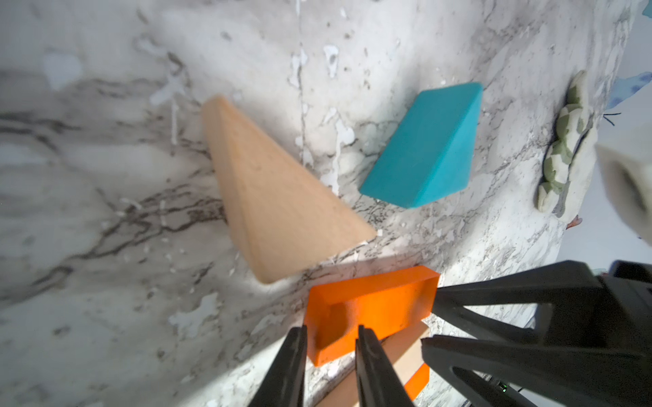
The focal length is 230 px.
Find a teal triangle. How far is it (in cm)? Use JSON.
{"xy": [422, 168], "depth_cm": 8.9}
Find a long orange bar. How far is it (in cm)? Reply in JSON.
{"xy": [385, 301], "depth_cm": 11.4}
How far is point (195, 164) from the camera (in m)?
0.066
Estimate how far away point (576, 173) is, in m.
0.330
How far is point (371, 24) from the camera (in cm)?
8.8
